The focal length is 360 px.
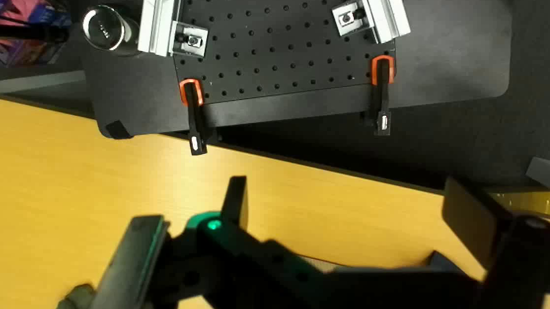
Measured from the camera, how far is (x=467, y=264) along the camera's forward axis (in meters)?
0.655

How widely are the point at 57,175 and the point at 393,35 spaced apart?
2.044 feet

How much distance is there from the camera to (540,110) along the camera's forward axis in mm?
1365

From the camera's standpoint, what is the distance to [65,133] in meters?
0.651

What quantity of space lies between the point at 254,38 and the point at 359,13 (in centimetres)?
15.6

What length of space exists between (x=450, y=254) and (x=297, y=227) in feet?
0.927

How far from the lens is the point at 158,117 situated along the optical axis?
23.97 inches

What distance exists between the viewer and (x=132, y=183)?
66.7 cm

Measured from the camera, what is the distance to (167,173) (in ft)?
2.151

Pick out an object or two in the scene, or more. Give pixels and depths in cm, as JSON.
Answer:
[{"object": "black board", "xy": [274, 51], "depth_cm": 54.5}]

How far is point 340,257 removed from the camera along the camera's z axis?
2.207 feet

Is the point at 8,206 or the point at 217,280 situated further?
the point at 8,206

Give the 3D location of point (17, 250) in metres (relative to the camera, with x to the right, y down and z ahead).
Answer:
(-0.505, 0.188, 0.728)

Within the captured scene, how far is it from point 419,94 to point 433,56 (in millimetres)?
60

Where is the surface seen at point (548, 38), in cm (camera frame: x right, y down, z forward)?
(100.2, -42.7, 129.7)

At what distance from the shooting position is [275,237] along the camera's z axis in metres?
0.674

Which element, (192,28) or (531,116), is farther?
(531,116)

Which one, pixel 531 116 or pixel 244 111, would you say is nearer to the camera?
pixel 244 111
